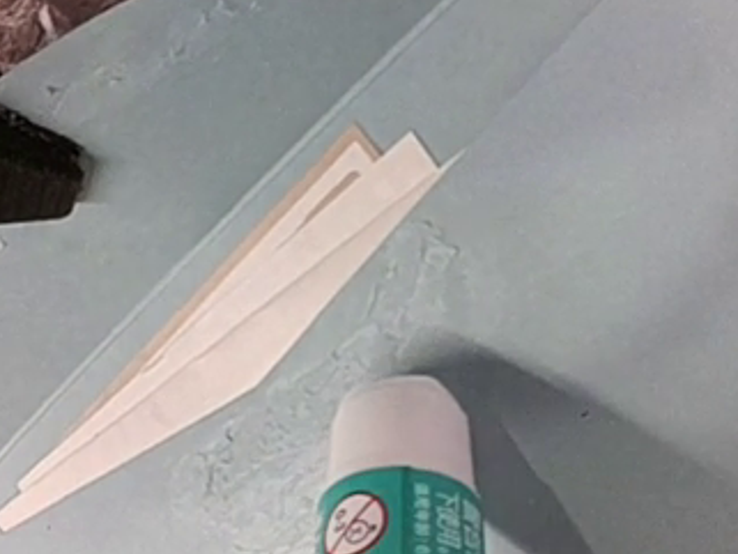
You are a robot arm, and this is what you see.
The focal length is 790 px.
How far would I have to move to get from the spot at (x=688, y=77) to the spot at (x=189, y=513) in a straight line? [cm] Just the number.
12.2
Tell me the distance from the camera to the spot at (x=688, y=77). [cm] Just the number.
10.5
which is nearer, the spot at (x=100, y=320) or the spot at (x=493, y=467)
spot at (x=493, y=467)
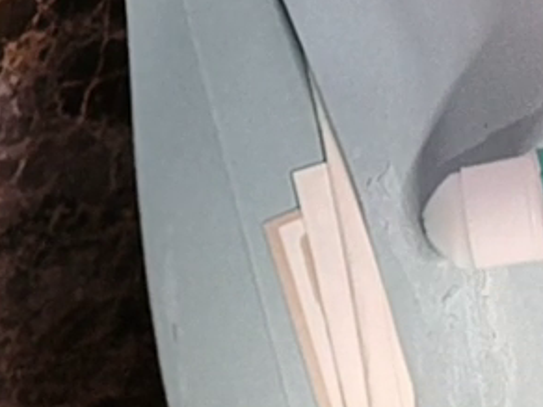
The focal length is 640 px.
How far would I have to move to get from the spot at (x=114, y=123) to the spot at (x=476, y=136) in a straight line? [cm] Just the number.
8.3
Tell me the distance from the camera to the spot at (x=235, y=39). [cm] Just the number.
11.2
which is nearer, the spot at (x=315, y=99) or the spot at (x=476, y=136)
spot at (x=315, y=99)
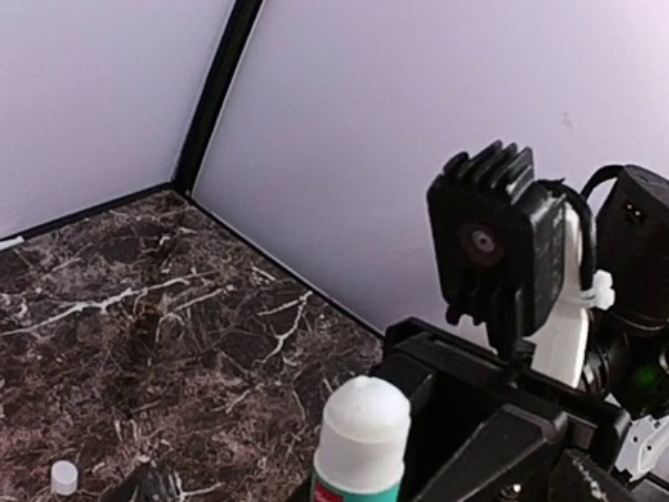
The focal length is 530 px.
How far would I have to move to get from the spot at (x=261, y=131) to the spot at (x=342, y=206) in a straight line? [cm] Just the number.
18.3
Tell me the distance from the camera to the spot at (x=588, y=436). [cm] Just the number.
15.4
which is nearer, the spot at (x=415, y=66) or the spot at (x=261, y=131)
spot at (x=415, y=66)
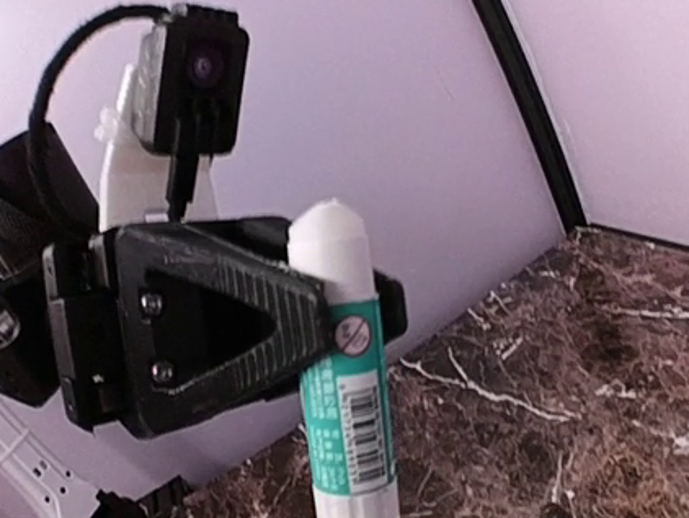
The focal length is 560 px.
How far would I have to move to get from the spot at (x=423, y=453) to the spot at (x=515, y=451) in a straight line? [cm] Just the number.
10.5
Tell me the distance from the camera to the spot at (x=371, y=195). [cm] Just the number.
74.0
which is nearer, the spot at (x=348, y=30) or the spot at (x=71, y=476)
spot at (x=71, y=476)
